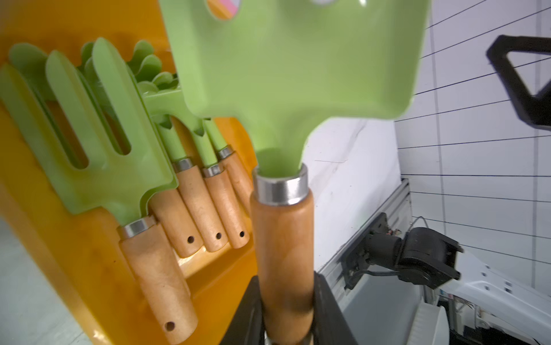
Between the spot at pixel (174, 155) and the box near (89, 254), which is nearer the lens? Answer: The box near (89, 254)
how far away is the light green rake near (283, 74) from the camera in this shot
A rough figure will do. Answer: Around 5 centimetres
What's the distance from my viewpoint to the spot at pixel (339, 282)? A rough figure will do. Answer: Around 38 centimetres
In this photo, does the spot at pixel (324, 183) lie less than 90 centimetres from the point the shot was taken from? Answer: Yes
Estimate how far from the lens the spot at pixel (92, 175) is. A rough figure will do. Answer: Around 12 centimetres
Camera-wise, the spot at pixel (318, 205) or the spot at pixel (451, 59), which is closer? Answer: The spot at pixel (318, 205)
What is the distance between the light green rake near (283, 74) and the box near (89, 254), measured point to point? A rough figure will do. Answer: Around 15 centimetres
